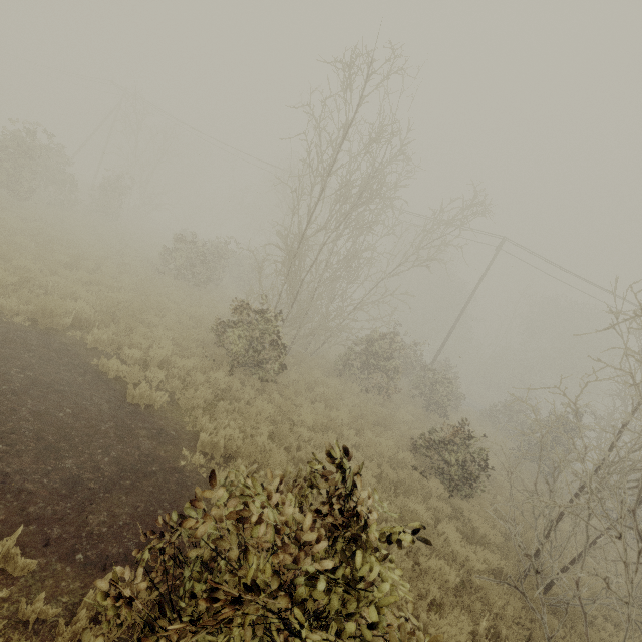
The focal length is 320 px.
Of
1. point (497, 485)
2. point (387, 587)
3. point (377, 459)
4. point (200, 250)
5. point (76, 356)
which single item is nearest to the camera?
point (387, 587)

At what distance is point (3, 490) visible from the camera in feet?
12.8

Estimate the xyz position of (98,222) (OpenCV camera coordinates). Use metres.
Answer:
(-16.17, -7.19, 23.36)

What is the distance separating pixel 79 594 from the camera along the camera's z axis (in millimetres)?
3340

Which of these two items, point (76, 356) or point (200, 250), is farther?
point (200, 250)

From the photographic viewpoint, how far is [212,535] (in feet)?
7.87

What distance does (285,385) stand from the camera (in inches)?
448

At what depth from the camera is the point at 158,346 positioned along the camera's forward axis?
887 centimetres

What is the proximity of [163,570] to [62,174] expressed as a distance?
2480cm

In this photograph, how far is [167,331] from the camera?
32.4 feet

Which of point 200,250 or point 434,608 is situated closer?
point 434,608

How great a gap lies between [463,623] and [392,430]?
24.0ft

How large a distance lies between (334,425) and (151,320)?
6.72 m

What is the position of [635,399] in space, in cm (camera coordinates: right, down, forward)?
(1473, 369, 1503)

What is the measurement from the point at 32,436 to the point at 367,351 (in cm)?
1275

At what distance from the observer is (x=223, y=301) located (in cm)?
1916

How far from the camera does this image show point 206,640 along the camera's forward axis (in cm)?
231

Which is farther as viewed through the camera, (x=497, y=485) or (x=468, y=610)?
(x=497, y=485)

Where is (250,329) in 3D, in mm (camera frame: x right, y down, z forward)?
(-2083, 251, 9453)

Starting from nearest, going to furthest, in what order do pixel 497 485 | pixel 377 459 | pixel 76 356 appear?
pixel 76 356 < pixel 377 459 < pixel 497 485

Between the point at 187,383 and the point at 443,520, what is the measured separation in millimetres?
7332

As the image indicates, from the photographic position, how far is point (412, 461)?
9688 mm
